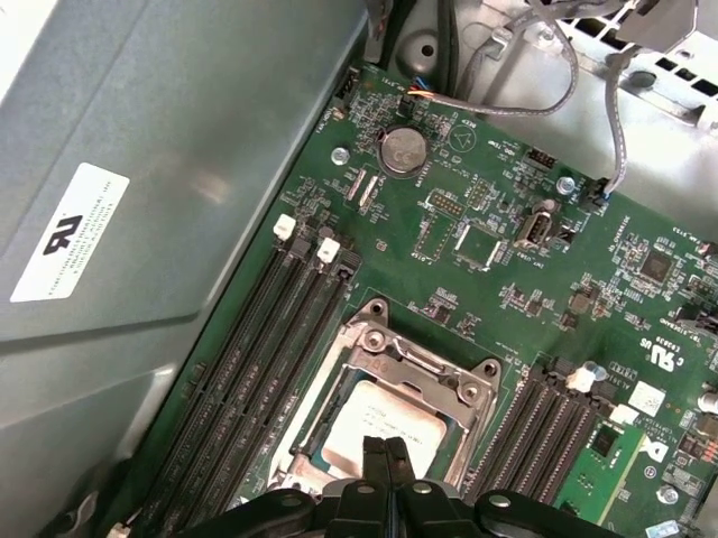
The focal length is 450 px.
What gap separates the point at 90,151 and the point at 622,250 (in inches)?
7.88

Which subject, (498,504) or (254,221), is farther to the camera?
(254,221)

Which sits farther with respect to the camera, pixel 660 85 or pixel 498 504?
pixel 660 85

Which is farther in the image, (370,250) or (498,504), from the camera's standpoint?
(370,250)

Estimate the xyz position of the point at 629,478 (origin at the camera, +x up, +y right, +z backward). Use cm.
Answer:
(-8.8, 11.7, -19.0)

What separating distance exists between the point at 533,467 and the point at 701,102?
0.185m

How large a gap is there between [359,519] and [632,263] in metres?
0.167

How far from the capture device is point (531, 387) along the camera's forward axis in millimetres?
188

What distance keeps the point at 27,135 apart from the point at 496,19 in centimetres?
21.5

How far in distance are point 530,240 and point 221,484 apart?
0.548 ft

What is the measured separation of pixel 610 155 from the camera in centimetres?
20.9

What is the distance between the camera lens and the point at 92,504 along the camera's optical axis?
0.174 m

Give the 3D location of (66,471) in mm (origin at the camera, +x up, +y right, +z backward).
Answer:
(-68, -102, -152)

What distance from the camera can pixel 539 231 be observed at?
18.2 centimetres

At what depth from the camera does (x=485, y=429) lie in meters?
0.189

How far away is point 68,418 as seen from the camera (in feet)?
0.442

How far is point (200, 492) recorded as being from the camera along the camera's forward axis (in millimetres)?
190

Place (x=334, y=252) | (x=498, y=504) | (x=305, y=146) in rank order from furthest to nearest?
1. (x=305, y=146)
2. (x=334, y=252)
3. (x=498, y=504)

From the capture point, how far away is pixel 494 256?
194 millimetres

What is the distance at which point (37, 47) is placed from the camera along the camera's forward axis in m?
0.062

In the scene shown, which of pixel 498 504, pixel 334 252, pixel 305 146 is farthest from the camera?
pixel 305 146

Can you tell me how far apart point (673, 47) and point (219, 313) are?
0.606ft

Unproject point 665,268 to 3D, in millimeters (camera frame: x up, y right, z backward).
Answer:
(3, 134, -192)
